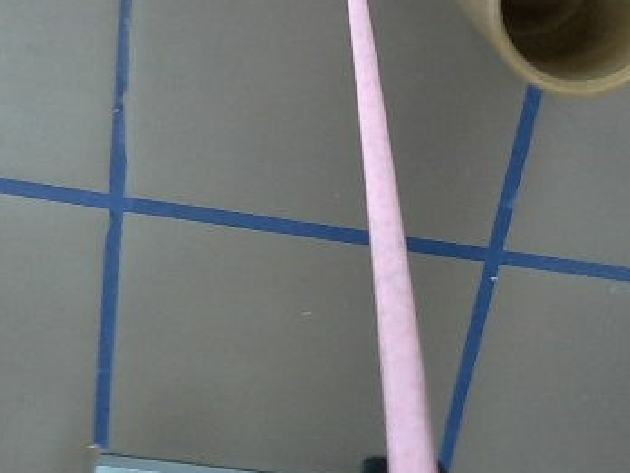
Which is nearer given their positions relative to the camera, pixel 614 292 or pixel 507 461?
pixel 614 292

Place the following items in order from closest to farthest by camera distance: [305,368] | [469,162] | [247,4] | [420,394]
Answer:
[420,394]
[247,4]
[469,162]
[305,368]

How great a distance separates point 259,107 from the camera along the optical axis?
499mm

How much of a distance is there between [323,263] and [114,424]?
18.9cm

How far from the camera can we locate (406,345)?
15.0 cm

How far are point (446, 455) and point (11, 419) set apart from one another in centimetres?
30.1

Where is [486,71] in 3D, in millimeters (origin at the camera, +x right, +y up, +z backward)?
(100, 96, -486)

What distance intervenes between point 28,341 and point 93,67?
0.631 feet

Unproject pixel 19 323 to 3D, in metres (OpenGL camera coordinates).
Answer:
(-0.193, -0.057, -0.560)

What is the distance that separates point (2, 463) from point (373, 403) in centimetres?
26.5

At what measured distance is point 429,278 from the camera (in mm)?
540

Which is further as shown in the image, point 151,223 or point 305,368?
point 305,368

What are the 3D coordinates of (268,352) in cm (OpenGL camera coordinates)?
(-3.1, -7.7, -56.4)

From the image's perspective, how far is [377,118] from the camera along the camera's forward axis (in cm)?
20.6

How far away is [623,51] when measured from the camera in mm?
377

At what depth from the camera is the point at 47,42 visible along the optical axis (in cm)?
48.8

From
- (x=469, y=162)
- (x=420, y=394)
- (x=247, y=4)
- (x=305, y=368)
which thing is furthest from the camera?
(x=305, y=368)

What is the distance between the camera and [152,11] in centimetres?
47.9

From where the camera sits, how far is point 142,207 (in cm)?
52.6

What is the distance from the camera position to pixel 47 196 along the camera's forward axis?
52.5 centimetres

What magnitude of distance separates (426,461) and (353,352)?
0.426m

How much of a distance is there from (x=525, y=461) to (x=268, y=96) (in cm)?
31.3
